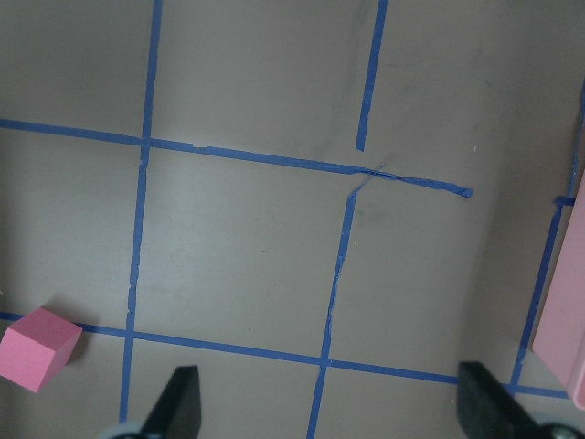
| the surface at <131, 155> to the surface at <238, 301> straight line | 208 millimeters |
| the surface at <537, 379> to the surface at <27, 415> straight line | 636 millimeters |
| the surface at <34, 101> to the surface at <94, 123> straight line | 72 millimeters |
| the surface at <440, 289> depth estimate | 497 millimeters |
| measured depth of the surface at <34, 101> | 473 millimeters |
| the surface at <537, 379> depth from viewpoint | 512 millimeters |
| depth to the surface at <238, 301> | 505 millimeters |
